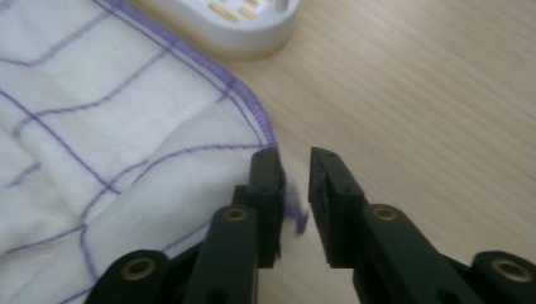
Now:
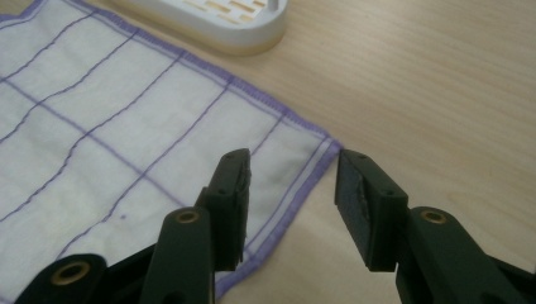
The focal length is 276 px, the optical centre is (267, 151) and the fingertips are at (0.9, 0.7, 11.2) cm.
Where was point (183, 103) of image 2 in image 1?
[171, 108]
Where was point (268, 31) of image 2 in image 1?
[272, 35]
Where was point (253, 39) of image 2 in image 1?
[253, 43]
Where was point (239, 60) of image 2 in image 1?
[233, 65]
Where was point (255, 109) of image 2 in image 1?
[247, 127]
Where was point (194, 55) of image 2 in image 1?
[189, 44]
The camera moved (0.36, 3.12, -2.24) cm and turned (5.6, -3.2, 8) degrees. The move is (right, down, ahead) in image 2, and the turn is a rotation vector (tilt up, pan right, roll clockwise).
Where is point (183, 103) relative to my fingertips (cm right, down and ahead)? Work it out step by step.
Match in image 1: (171, 108)
Lens distortion: small
Without the rotation = (171, 108) rotated by (-5.6, 3.2, -8) degrees = (186, 148)
Parallax in y = 148 − 103 = 45 px
Pixels from centre = 148 − 151 = -3 px
Depth = (focal length × move down − pixels from centre × move ahead) / parallax = (276 × 3.12 − (-3) × (-2.24)) / 45 = (861.12 − 6.72) / 45 = 854.4 / 45 = 19.0 cm
Right of the camera = (x − centre x) × depth / focal length = (183 − 267) × 19.0 / 276 = -5.8 cm
Down from the camera = (y − centre y) × depth / focal length = (103 − 151) × 19.0 / 276 = -3.3 cm
Offset = (right, down, depth) − fingertips = (-5.8, -3.3, 19.0) − (0.9, 0.7, 11.2) = (-6.7, -4.0, 7.8) cm
Would closing now pinch that exact spot? no
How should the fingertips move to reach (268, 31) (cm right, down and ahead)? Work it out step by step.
Match in image 1: (272, 35)
Lens distortion: small
Without the rotation = (272, 35) rotated by (-5.6, 3.2, -8) degrees = (273, 65)
Parallax in y = 65 − 31 = 34 px
Pixels from centre = 65 − 151 = -86 px
Depth = (focal length × move down − pixels from centre × move ahead) / parallax = (276 × 3.12 − (-86) × (-2.24)) / 34 = (861.12 − 192.64) / 34 = 668.48 / 34 = 19.7 cm
Right of the camera = (x − centre x) × depth / focal length = (268 − 267) × 19.7 / 276 = 0.1 cm
Down from the camera = (y − centre y) × depth / focal length = (31 − 151) × 19.7 / 276 = -8.6 cm
Offset = (right, down, depth) − fingertips = (0.1, -8.6, 19.7) − (0.9, 0.7, 11.2) = (-0.8, -9.3, 8.5) cm
Would closing now pinch that exact spot? no
